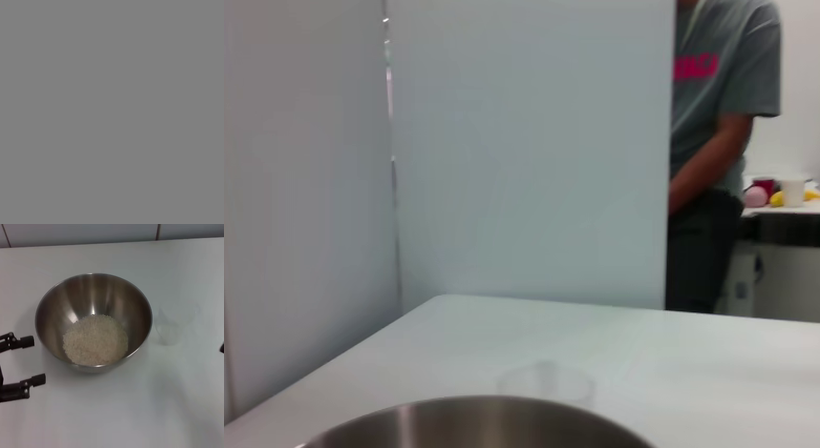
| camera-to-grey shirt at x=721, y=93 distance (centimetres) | 136.3 |
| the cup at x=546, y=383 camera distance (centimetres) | 52.5 |
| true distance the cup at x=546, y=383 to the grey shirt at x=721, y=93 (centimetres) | 101.1 |
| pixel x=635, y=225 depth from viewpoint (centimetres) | 86.3 |
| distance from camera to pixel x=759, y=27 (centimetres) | 130.8 |
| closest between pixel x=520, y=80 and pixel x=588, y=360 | pixel x=588, y=360 |
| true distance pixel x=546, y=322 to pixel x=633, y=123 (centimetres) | 28.1 |
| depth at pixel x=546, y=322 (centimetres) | 82.3 |
